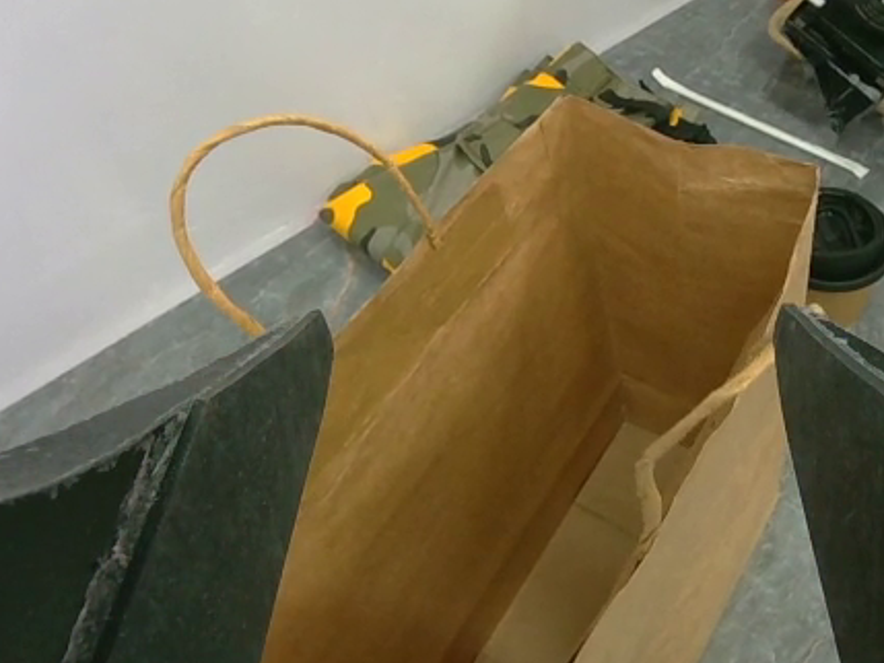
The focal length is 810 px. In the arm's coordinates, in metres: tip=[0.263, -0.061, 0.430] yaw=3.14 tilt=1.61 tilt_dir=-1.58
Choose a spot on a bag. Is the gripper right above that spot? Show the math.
Bag: pixel (542, 486)
Where the gripper would land: (621, 587)
Error right in the picture ≈ -0.061 m
Error up in the picture ≈ 0.131 m
Picture right, in the arm's axes = (cos(yaw), sin(yaw)) = (cos(3.14), sin(3.14)) = (-1.000, 0.002)
Picture up, in the arm's axes = (-sin(yaw), cos(yaw)) = (-0.002, -1.000)
Move = error right × picture right + error up × picture up = -0.061 × (-1.000, 0.002) + 0.131 × (-0.002, -1.000) = (0.061, -0.131) m
New position = tip + move = (0.263, -0.061) + (0.061, -0.131) = (0.324, -0.192) m
Distance to move = √(0.061² + (-0.131)²) = 0.145 m
Lined up (within 0.02 m)? 0.145 ≥ 0.02, so no
